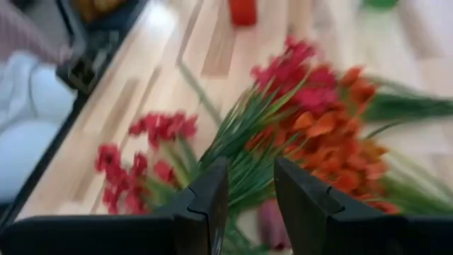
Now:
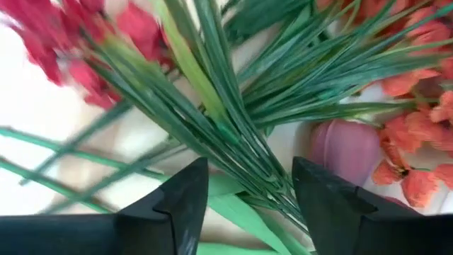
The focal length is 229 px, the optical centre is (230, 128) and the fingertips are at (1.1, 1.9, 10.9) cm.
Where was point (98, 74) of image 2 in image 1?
[139, 198]
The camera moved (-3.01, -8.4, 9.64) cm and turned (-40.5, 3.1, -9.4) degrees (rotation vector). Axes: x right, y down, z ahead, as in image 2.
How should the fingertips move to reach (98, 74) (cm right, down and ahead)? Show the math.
Same point in image 1: (139, 198)
Lens distortion: small
With the camera's turn undone = (139, 198) rotated by (40.5, -3.1, 9.4) degrees = (120, 9)
Disparity in y = 9 − 74 = -65 px
Pixels from centre = 9 − 128 = -119 px
Depth = (focal length × move down − pixels from centre × move ahead) ÷ disparity = (229 × (-8.4) − (-119) × 9.64) ÷ (-65) = (-1923.6 − (-1147.16)) ÷ (-65) = -776.44 ÷ (-65) = 11.9 cm
Right of the camera = (x − centre x) × depth ÷ focal length = (98 − 230) × 11.9 ÷ 229 = -6.9 cm
Down from the camera = (y − centre y) × depth ÷ focal length = (74 − 128) × 11.9 ÷ 229 = -2.8 cm
From the fingertips = (right, down, depth) − fingertips = (-6.9, -2.8, 11.9) − (1.1, 1.9, 10.9) = (-8.0, -4.7, 1.0) cm
If I closed now, would that point be between the fingertips? no
